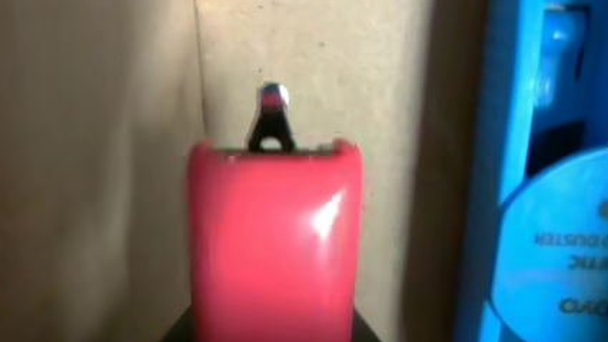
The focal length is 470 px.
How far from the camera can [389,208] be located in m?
0.133

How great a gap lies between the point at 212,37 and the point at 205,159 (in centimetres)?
6.6

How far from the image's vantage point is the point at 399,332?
0.480 ft

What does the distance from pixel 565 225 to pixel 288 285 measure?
0.225 ft

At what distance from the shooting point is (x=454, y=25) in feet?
0.380

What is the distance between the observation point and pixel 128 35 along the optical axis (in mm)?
86

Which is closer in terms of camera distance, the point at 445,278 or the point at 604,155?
the point at 604,155

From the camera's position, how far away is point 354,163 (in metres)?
0.066

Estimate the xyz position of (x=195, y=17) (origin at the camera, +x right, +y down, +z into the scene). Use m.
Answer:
(-0.028, -0.040, 0.117)

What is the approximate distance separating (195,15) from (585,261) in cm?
10.7

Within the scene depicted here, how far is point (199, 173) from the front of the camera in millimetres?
64

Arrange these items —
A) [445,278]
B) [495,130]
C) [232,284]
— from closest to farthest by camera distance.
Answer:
[232,284]
[495,130]
[445,278]

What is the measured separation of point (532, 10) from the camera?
9.4cm

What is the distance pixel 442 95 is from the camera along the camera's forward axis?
122 mm

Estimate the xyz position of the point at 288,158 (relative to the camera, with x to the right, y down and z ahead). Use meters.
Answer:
(-0.002, -0.002, 0.064)

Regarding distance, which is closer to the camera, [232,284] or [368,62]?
[232,284]

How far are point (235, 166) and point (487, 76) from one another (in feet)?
0.239

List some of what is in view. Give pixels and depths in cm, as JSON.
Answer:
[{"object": "blue duster", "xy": [585, 192], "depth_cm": 10.0}]
